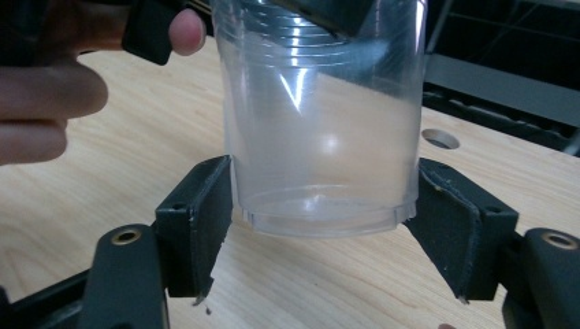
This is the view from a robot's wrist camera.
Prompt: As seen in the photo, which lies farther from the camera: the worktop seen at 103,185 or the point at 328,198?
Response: worktop seen at 103,185

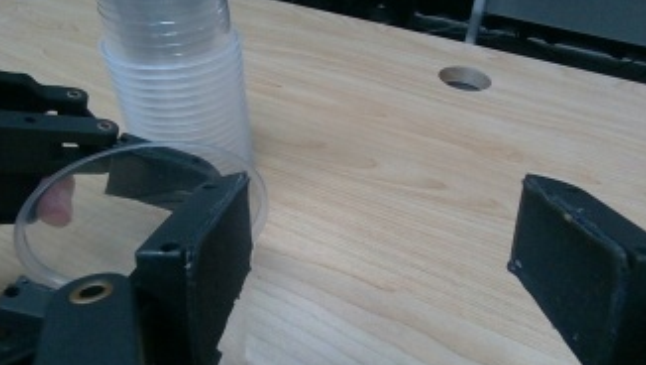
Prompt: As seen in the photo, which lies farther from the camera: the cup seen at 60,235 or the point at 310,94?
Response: point at 310,94

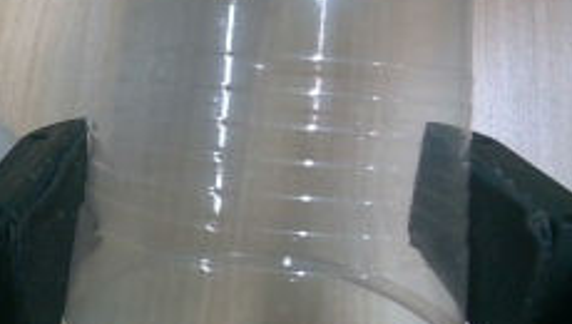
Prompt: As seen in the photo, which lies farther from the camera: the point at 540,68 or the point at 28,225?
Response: point at 540,68

